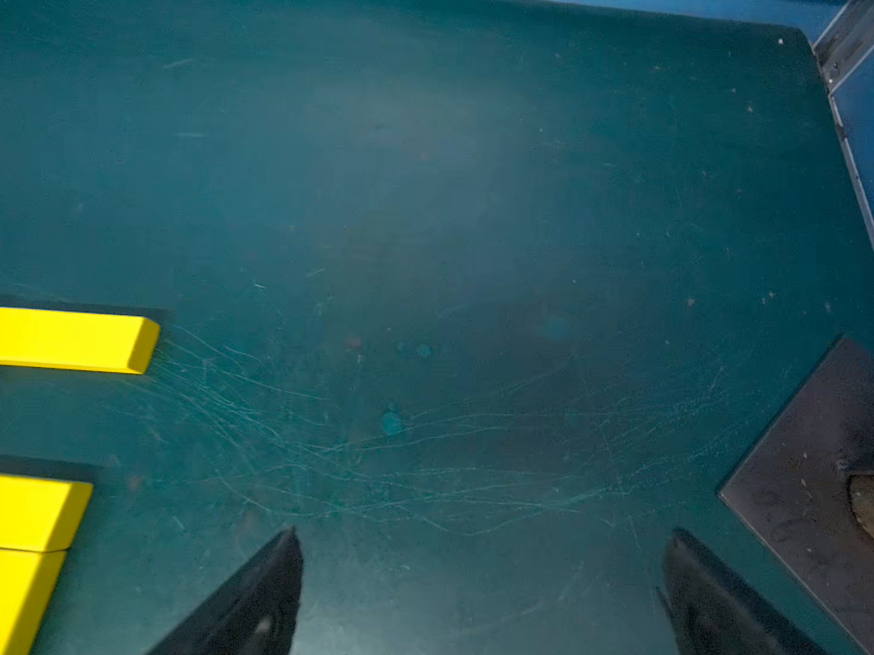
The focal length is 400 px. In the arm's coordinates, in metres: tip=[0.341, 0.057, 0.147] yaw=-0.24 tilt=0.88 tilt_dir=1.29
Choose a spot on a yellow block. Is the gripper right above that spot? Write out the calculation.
Yellow block: at (20, 338)
Spot straight below the gripper: (463, 547)
Gap right in the image ≈ -0.263 m
Gap up in the image ≈ 0.101 m
Image right, in the arm's axes = (cos(yaw), sin(yaw)) = (cos(-0.24), sin(-0.24)) = (0.971, -0.238)
Image up, in the arm's axes = (-sin(yaw), cos(yaw)) = (0.238, 0.971)
Move = gap right × image right + gap up × image up = -0.263 × (0.971, -0.238) + 0.101 × (0.238, 0.971) = (-0.231, 0.161) m
New position = tip + move = (0.341, 0.057) + (-0.231, 0.161) = (0.110, 0.218) m
Length of the move = √((-0.231)² + 0.161²) = 0.282 m
Lined up (within 0.02 m)? 0.282 ≥ 0.02, so no
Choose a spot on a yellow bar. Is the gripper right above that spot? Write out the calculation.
Yellow bar: at (0, 574)
Spot straight below the gripper: (463, 547)
Gap right in the image ≈ -0.224 m
Gap up in the image ≈ -0.013 m
Image right, in the arm's axes = (cos(yaw), sin(yaw)) = (cos(-0.24), sin(-0.24)) = (0.971, -0.238)
Image up, in the arm's axes = (-sin(yaw), cos(yaw)) = (0.238, 0.971)
Move = gap right × image right + gap up × image up = -0.224 × (0.971, -0.238) + (-0.013) × (0.238, 0.971) = (-0.221, 0.041) m
New position = tip + move = (0.341, 0.057) + (-0.221, 0.041) = (0.120, 0.098) m
Length of the move = √((-0.221)² + 0.041²) = 0.225 m
Lined up (within 0.02 m)? 0.225 ≥ 0.02, so no
